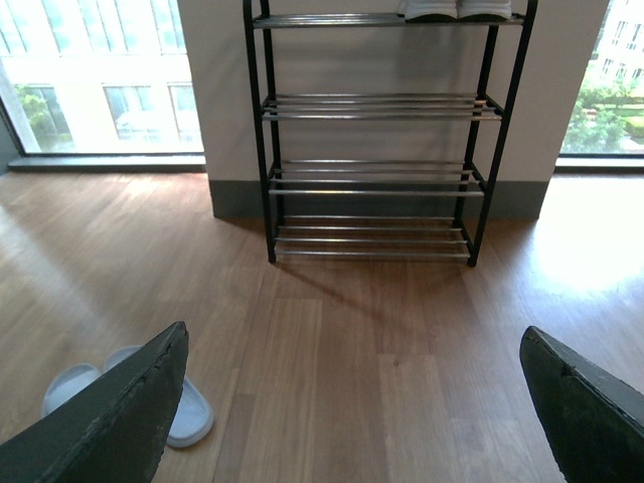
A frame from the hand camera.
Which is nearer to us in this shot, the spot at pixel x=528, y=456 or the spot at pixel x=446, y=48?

the spot at pixel x=528, y=456

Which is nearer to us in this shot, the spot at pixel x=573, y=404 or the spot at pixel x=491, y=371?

the spot at pixel x=573, y=404

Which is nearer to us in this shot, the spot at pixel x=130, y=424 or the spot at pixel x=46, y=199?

the spot at pixel x=130, y=424

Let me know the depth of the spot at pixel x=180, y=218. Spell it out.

one thousand one hundred seventy-eight millimetres

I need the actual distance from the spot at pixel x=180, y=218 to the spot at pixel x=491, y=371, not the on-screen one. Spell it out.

nine hundred ten millimetres

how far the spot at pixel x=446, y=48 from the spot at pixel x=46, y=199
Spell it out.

one thousand two hundred seventy-six millimetres

